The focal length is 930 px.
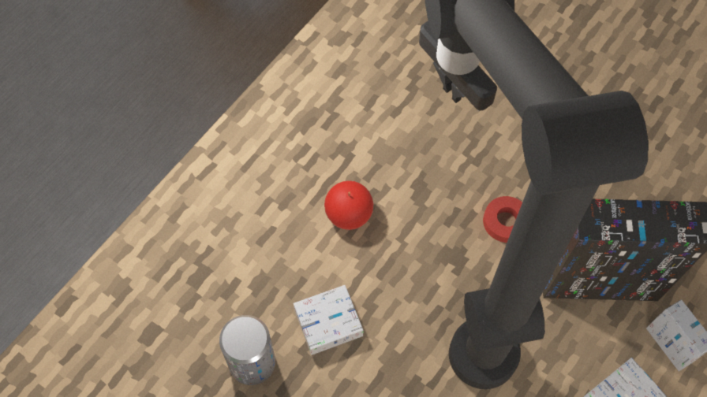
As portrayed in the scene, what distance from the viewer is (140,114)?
2.385 m

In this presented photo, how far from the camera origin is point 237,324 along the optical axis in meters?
1.207

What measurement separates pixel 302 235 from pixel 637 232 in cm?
49.2

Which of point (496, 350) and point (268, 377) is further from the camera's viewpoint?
point (268, 377)

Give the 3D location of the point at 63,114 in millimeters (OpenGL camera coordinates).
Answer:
(-746, 216, -2382)

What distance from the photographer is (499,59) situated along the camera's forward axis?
2.835ft

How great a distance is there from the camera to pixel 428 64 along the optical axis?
1.526 meters

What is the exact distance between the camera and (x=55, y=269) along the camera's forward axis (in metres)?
2.202

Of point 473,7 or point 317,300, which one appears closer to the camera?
point 473,7

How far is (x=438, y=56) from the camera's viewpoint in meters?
1.112

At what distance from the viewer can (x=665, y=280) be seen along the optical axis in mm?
1279

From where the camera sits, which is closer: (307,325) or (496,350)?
(496,350)

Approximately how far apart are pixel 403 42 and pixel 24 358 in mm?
770

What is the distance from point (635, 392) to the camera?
127.8 centimetres

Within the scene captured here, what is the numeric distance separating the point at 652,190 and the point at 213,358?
71.6 centimetres

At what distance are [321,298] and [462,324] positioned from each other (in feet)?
0.667

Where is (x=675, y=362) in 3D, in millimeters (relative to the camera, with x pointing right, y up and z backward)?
(455, -233, -1310)
